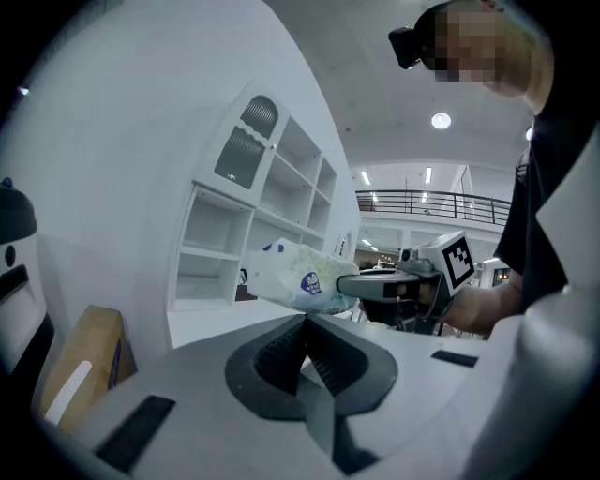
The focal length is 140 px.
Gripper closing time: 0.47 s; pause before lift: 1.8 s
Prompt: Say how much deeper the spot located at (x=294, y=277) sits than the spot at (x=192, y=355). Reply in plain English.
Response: The gap is 0.084 meters.

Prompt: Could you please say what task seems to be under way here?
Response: Handling a soft package with grippers

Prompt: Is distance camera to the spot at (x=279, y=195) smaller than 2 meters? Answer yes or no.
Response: Yes.

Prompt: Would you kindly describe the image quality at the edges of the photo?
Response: The edges are dark and curved, with strong wide-angle distortion.

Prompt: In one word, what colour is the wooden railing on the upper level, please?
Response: Black, but it looks like metal rather than wood.

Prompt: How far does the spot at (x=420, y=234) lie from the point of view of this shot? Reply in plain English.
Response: About 3.383 meters from the camera.

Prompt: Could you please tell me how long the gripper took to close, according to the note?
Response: The gripper took 0.47 s to close.

